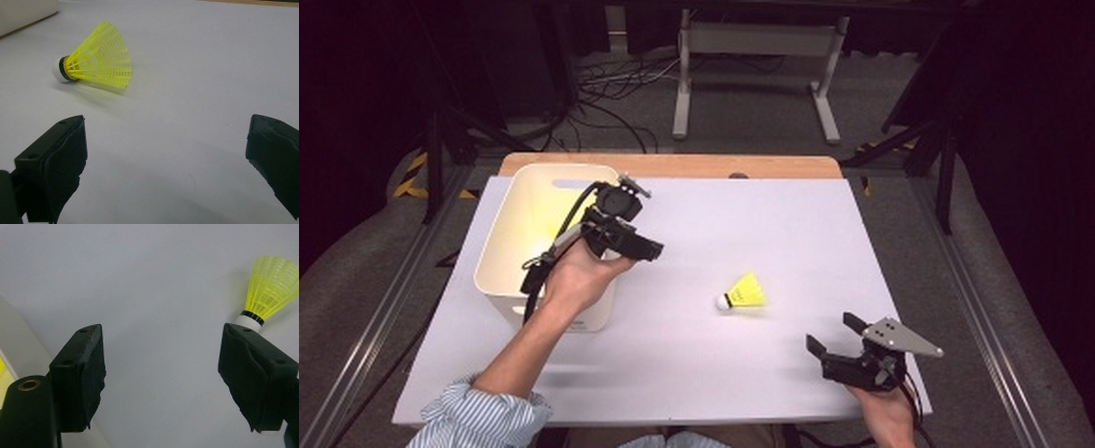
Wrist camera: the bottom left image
**Question:** Is the breadth of the shuttlecock at (275, 286) smaller than 0.02m?
a. No
b. Yes
**Answer:** a. No

